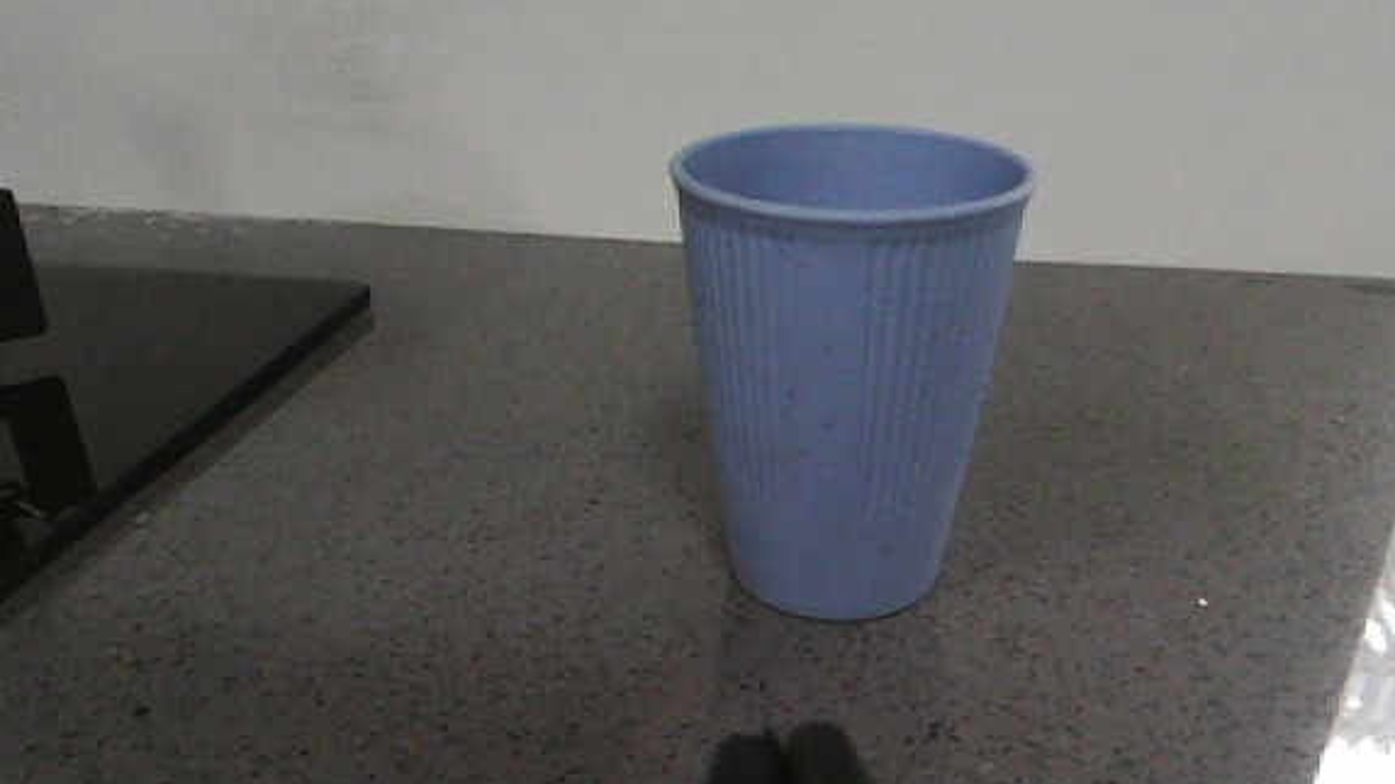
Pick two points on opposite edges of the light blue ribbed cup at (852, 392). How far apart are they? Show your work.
Physical size ≈ 12.3 cm
Edges: (852, 125), (852, 617)
Size in pixels = 617 − 125 = 492 px
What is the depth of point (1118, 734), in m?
0.262
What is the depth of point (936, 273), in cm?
24.1
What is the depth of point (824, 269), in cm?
23.8
